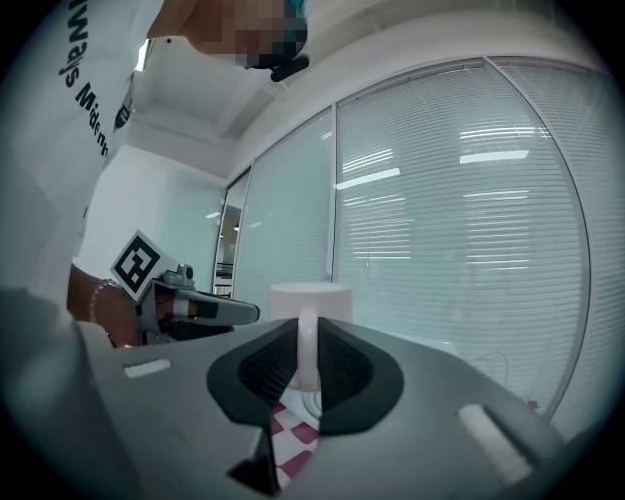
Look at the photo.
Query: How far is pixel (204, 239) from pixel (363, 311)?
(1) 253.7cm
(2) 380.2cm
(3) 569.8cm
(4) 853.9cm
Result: 1
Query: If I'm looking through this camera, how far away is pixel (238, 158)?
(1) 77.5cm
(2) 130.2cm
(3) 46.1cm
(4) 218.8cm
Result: 4
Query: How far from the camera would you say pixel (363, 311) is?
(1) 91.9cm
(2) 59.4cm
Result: 2
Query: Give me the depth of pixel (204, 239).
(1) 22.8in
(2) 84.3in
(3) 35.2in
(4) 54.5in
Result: 2
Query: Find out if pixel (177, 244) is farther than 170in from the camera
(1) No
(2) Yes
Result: 1
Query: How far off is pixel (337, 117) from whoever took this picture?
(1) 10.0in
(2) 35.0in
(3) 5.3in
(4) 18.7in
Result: 2
